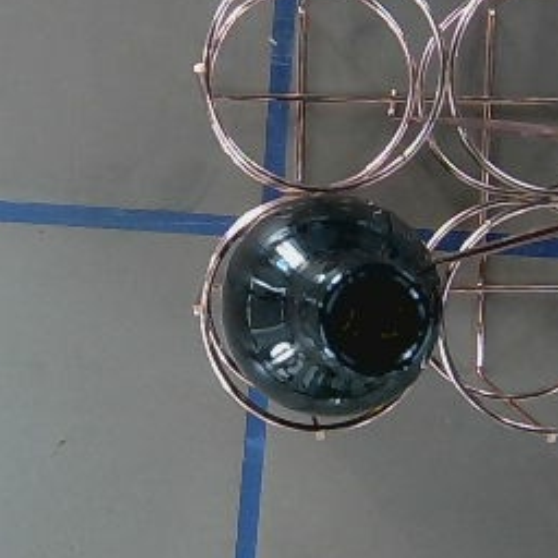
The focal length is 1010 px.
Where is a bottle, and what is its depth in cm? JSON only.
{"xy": [332, 284], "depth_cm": 22.5}
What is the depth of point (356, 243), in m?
0.30
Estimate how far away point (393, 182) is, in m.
0.47
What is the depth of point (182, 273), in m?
0.48
